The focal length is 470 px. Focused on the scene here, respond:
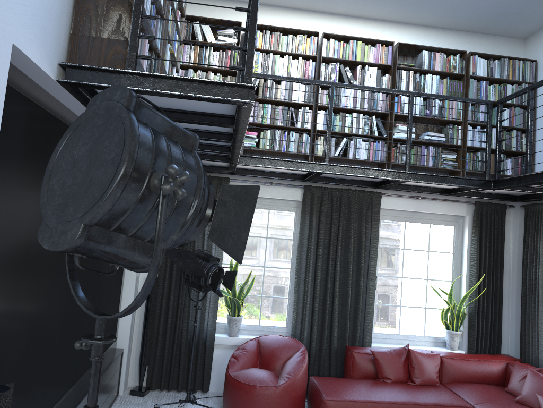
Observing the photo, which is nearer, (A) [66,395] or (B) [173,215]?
(B) [173,215]

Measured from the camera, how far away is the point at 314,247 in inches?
212

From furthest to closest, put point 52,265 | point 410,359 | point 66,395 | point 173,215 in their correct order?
point 410,359 > point 66,395 > point 52,265 > point 173,215

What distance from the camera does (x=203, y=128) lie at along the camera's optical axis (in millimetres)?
3411

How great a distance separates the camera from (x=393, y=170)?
4687 mm

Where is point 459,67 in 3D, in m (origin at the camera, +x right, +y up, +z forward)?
(2.25, 1.40, 5.62)

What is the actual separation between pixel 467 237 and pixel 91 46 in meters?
4.88

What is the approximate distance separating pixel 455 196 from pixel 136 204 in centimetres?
541

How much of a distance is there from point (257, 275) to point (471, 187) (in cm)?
255

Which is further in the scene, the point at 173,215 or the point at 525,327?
the point at 525,327

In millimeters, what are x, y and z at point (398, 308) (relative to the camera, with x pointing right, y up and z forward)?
(1536, -1488, 5681)

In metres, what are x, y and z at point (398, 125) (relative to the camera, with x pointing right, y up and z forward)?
(1.48, 0.70, 5.48)

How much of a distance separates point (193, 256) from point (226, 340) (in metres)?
4.37

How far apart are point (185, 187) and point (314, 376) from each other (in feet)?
14.5

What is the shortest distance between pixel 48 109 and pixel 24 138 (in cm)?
30

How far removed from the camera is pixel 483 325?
550 cm

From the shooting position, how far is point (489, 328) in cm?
550

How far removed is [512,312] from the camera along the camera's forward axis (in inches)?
224

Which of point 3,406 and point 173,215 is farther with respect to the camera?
point 3,406

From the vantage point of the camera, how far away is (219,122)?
2946 millimetres

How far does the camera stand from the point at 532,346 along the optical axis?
520cm

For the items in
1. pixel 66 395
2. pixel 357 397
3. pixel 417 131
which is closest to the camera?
pixel 66 395

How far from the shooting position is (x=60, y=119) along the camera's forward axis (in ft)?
8.73
